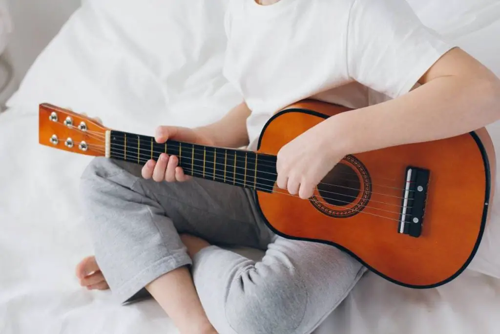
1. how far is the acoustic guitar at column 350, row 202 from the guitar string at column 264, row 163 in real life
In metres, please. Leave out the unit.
0.120
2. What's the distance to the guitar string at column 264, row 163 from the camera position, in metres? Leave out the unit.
0.988
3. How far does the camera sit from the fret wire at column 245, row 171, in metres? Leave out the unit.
1.004
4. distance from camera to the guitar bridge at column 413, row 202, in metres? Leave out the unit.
0.924
